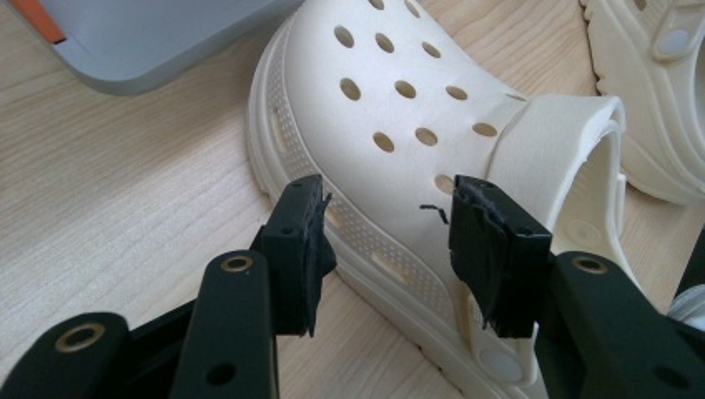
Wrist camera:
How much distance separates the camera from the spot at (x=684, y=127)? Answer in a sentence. The depth is 24.4 cm.
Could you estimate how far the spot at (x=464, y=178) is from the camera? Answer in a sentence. The depth is 9.9 cm.
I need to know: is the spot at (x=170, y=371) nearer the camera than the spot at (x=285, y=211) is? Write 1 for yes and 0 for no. 1
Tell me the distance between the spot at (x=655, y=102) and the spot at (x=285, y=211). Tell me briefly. ~29.5 cm
